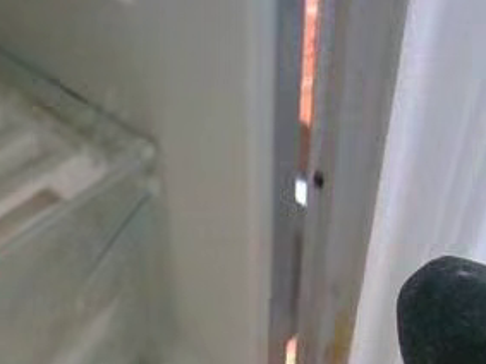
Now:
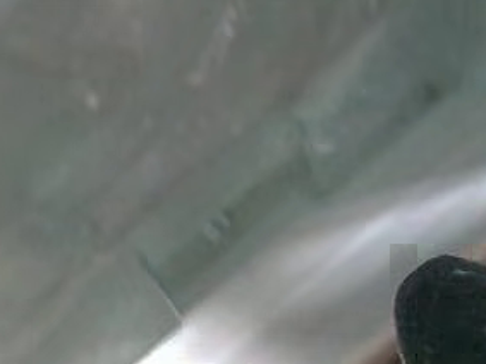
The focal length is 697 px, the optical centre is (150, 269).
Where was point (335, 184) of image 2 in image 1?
out of view
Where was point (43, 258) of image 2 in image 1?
out of view
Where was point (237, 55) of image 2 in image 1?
out of view
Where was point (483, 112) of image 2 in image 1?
out of view
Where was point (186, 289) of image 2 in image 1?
out of view
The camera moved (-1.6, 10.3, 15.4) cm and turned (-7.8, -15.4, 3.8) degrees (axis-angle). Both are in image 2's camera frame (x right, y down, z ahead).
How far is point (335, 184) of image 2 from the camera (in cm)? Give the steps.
Match in image 1: out of view, so can't triangulate
Estimated depth: about 40.8 cm
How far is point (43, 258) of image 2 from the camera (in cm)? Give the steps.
Match in image 1: out of view, so can't triangulate
Estimated depth: about 33.2 cm
